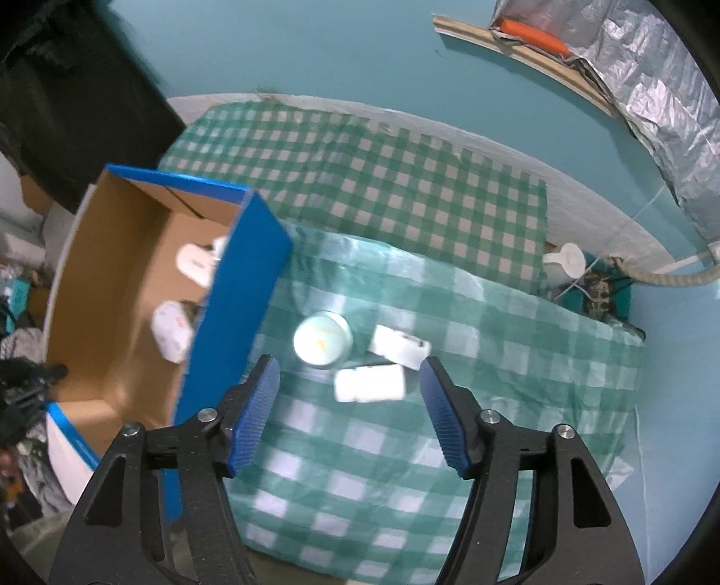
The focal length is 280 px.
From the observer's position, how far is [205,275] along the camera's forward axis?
0.258 meters

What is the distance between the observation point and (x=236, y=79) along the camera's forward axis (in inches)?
25.61

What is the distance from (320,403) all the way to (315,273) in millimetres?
130

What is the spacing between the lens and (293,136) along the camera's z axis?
0.724 metres

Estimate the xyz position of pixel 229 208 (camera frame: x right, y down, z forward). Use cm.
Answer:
(-10.4, -7.3, 22.1)

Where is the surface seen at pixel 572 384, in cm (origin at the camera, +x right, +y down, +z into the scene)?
(25.9, 10.7, 23.1)

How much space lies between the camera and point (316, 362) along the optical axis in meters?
0.200

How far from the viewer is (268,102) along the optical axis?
2.410 ft

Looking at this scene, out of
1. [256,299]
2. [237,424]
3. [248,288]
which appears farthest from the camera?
[256,299]

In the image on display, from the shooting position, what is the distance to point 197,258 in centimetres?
26.3

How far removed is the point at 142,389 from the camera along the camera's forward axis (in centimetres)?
26.7

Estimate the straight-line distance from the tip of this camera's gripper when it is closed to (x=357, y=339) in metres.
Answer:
0.135

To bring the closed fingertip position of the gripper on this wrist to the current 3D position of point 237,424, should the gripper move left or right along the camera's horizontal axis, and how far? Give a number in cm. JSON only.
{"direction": "left", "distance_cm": 3.4}

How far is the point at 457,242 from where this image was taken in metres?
0.634

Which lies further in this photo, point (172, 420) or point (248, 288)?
point (248, 288)

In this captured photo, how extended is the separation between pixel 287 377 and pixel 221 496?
221mm

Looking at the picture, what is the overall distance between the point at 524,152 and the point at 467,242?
12.83 inches

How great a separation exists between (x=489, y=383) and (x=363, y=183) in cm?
56.7

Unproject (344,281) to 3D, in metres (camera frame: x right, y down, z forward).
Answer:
(-0.004, -0.010, 0.275)

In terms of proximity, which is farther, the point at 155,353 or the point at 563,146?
the point at 563,146

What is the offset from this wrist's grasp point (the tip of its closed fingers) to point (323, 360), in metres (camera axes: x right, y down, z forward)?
(-0.020, 0.014, 0.071)

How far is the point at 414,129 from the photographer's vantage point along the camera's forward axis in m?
0.674

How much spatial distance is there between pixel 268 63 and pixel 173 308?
73.6 centimetres

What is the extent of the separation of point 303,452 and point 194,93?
3.832 ft

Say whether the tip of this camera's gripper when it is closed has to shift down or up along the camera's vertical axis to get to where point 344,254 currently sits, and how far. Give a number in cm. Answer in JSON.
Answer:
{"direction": "up", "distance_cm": 7.4}

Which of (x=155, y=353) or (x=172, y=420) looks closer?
(x=172, y=420)

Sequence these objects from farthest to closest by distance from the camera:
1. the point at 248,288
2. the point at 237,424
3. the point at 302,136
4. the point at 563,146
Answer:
the point at 302,136 → the point at 563,146 → the point at 248,288 → the point at 237,424
